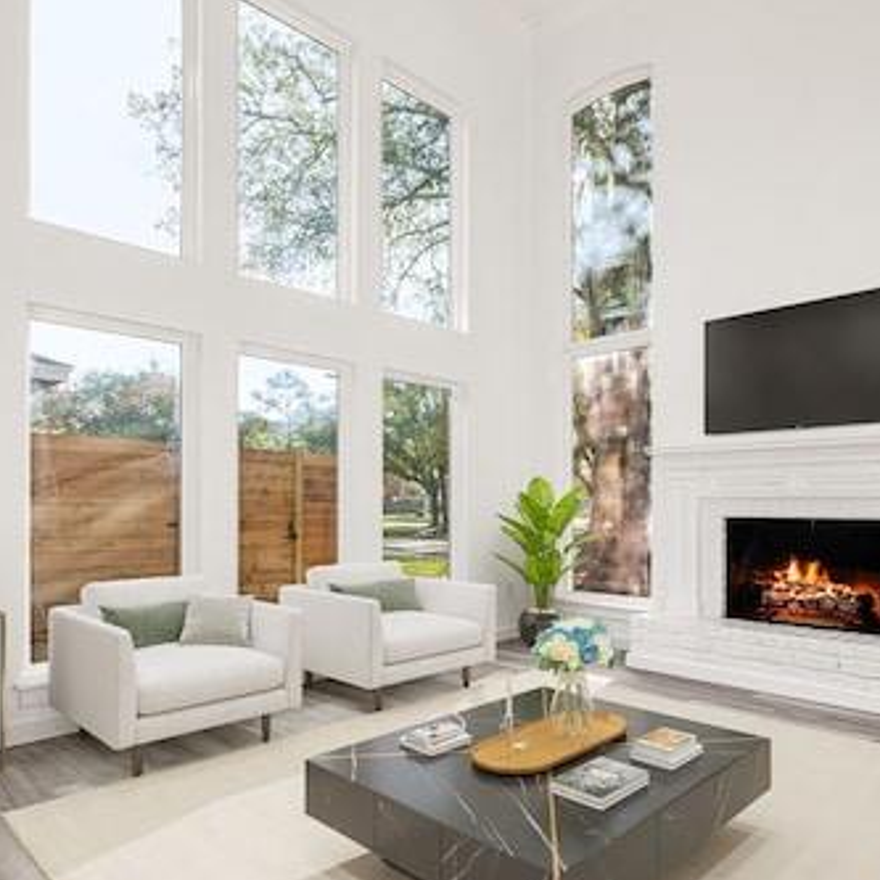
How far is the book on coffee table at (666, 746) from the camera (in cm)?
238.7
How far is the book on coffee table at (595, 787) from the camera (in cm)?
211.7
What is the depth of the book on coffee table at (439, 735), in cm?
249.1
